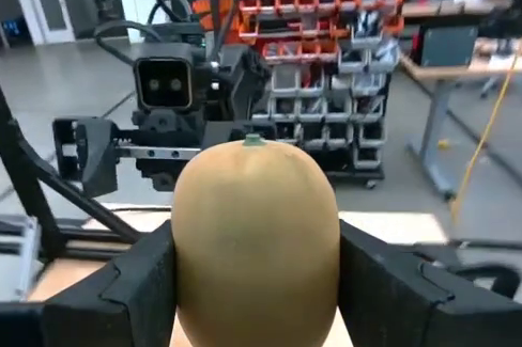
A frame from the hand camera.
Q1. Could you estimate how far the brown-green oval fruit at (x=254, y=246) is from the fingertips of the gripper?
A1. It's 3.0cm.

